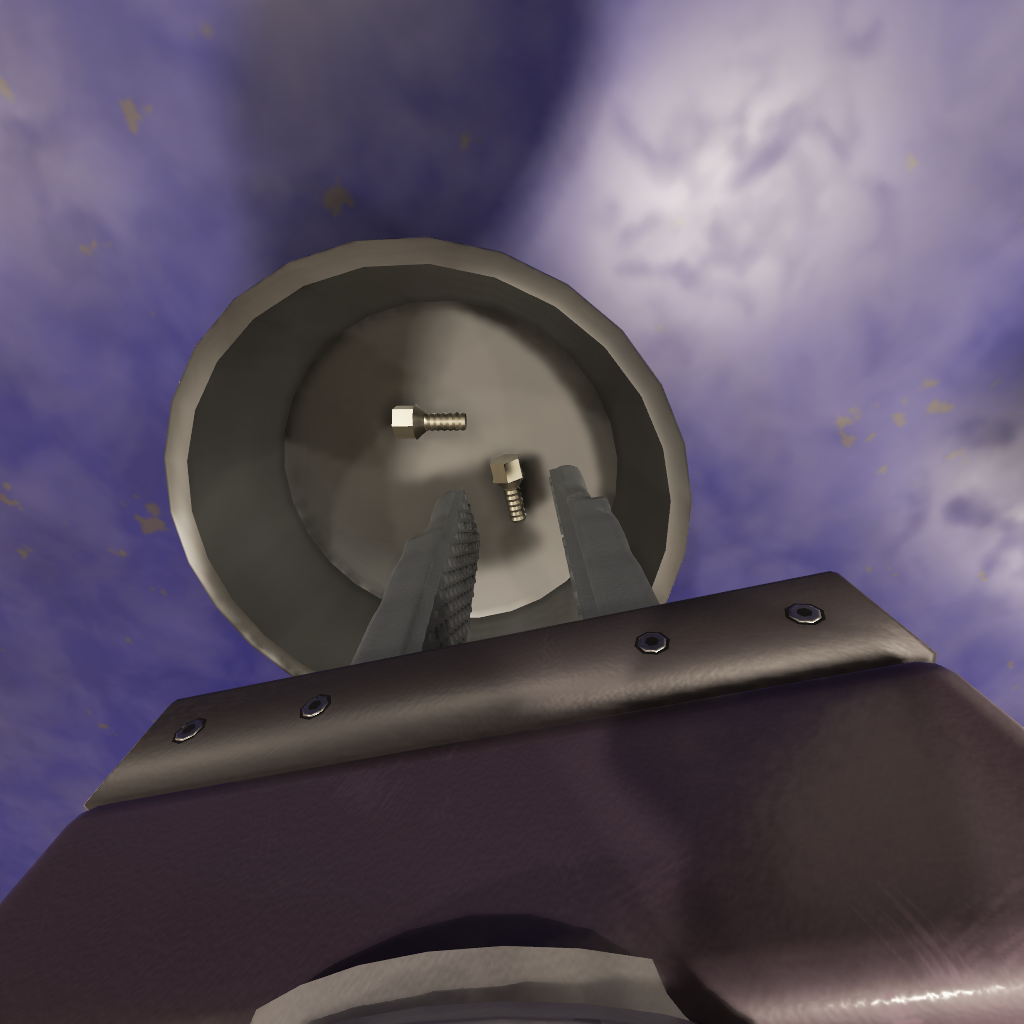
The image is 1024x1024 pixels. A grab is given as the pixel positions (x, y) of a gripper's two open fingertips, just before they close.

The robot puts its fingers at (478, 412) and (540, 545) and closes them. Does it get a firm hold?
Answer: No

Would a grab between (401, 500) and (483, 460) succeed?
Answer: No

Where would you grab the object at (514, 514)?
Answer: [[479, 492], [550, 471]]

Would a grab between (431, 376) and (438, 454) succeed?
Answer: Yes

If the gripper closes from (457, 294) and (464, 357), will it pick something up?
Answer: No

